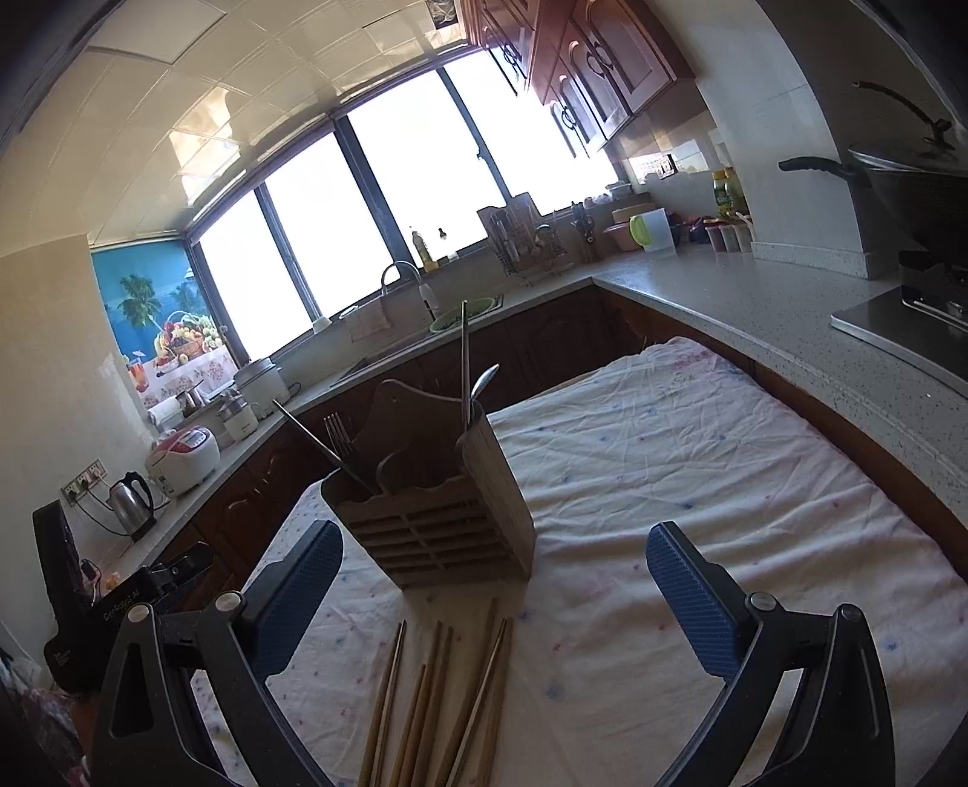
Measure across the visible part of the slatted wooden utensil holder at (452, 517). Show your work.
Physical size ≈ 18.5 cm
Edge pixels: (375, 393), (462, 582)
Size in pixels = √((462 - 375)² + (582 - 393)²) = 208 px
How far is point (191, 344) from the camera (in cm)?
169.9
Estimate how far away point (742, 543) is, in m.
0.219
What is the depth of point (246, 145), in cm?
139.1
